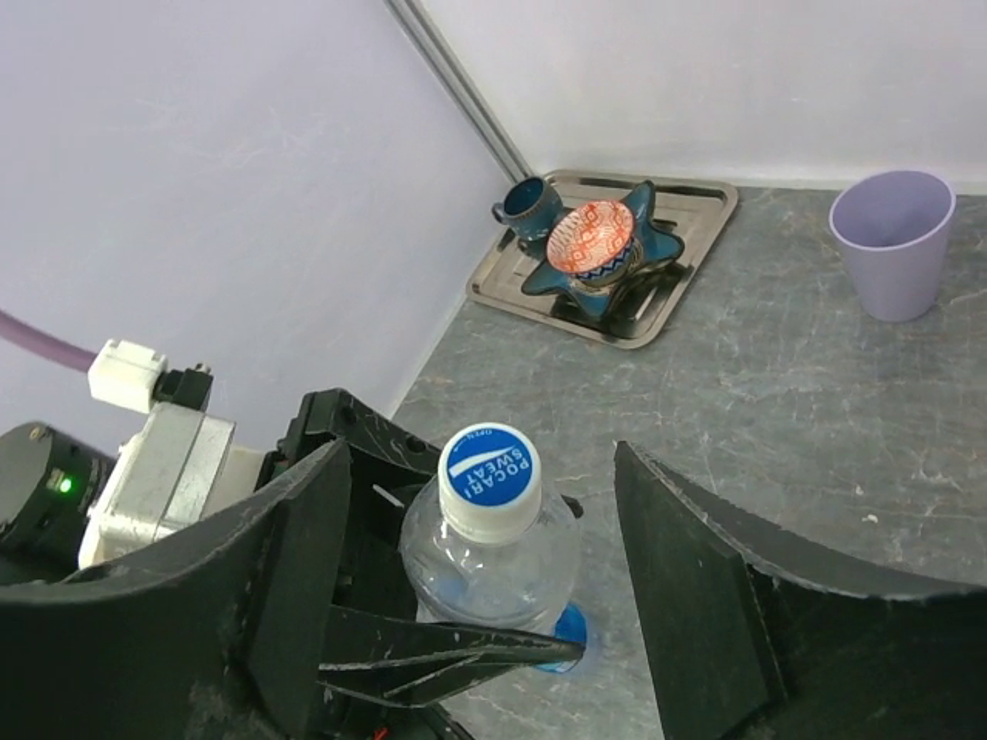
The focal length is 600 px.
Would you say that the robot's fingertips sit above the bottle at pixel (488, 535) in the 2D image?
yes
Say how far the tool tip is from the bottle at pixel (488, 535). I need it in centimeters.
4.0
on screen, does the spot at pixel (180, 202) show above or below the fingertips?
above
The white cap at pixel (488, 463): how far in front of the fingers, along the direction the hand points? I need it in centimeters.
1.1
